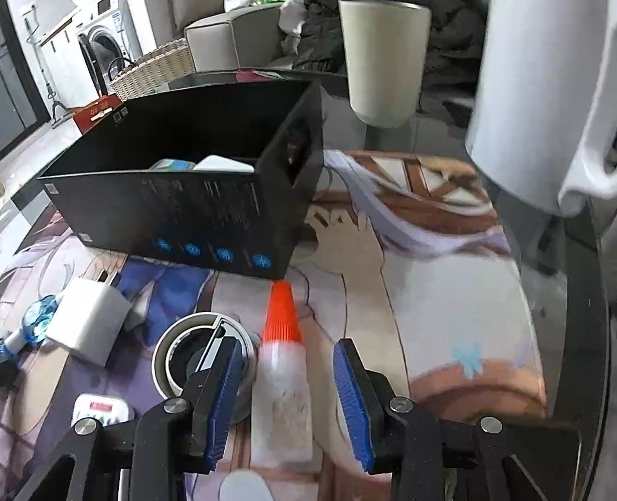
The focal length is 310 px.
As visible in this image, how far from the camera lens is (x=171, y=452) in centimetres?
5.5

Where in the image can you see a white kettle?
(564, 86)

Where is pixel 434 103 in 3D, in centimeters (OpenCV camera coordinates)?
(16.3, -19.0, 34.0)

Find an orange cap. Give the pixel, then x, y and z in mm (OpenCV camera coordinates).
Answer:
(282, 321), at (-11, 30, 129)

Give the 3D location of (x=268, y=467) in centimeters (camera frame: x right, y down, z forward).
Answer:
(-1.6, 9.2, 10.7)

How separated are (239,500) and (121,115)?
11.39 inches

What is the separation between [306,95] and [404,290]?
0.414 ft

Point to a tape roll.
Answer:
[193, 351]

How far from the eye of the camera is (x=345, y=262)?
177mm

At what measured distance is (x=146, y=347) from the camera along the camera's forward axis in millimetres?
145

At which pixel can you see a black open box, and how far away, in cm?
[183, 206], 13.8 cm

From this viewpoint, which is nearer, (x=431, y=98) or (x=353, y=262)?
(x=353, y=262)

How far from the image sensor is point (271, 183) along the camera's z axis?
0.130 metres

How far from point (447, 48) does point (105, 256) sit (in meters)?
0.726

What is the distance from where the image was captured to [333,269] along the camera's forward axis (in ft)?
0.571

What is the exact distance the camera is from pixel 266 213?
0.131 metres

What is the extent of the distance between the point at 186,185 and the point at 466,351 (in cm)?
15.7

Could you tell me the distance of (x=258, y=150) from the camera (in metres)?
0.239

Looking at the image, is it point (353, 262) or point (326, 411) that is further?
point (353, 262)

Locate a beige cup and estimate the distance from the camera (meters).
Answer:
(383, 60), 0.230 meters

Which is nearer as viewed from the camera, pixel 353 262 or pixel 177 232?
pixel 177 232

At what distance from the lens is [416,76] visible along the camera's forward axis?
24.5 centimetres
